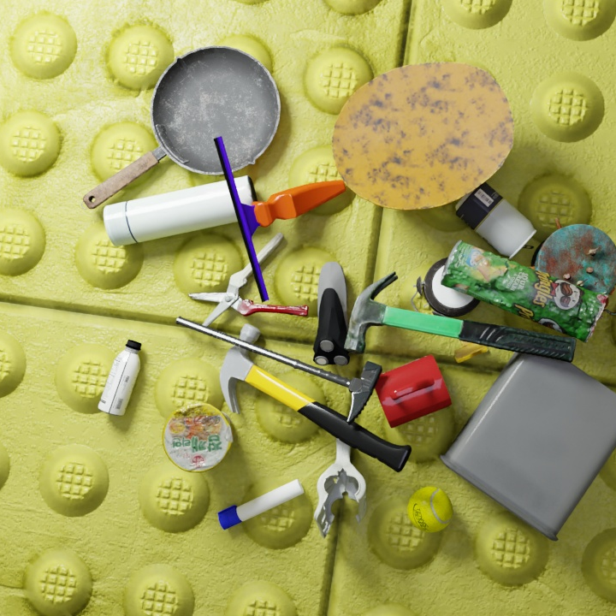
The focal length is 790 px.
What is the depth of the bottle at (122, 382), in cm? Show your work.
Edges: (135, 341), (110, 414)
Actual size across the line of sight ≈ 12.0 cm
Apparent size = √((135 − 110)² + (414 − 341)²) = 77 px
Distance = focal length × actual size ÷ apparent size = 790 × 12.0 ÷ 77 = 123.1 cm
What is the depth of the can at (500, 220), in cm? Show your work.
Edges: (465, 194), (525, 245)
Actual size across the line of sight ≈ 11.7 cm
Apparent size = √((525 − 465)² + (245 − 194)²) = 79 px
Distance = focal length × actual size ÷ apparent size = 790 × 11.7 ÷ 79 = 117.0 cm
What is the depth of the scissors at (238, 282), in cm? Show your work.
Edges: (282, 234), (203, 325)
Actual size across the line of sight ≈ 18.6 cm
Apparent size = √((282 − 203)² + (325 − 234)²) = 121 px
Distance = focal length × actual size ÷ apparent size = 790 × 18.6 ÷ 121 = 121.4 cm
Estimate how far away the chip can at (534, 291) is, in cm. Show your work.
Edges: (446, 261), (598, 319)
Actual size across the line of sight ≈ 22.9 cm
Apparent size = √((598 − 446)² + (319 − 261)²) = 163 px
Distance = focal length × actual size ÷ apparent size = 790 × 22.9 ÷ 163 = 111.0 cm
